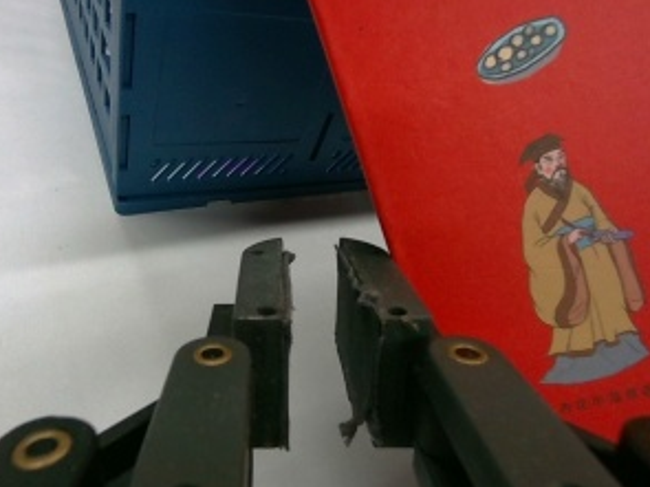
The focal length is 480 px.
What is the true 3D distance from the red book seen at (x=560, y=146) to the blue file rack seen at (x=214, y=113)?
It comes to 4.4 in.
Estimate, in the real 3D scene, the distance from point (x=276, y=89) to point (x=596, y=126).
4.1 in or so.
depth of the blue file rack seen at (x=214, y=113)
Looks like 6.8 in.
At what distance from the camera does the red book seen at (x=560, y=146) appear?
I'd estimate 4.6 in.
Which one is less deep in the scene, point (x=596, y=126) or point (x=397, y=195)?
It's point (x=397, y=195).
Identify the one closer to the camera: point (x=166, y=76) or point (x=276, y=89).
That's point (x=166, y=76).
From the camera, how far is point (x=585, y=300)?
Estimated at 4.1 in.
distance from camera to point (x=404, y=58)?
Maybe 4.6 in.
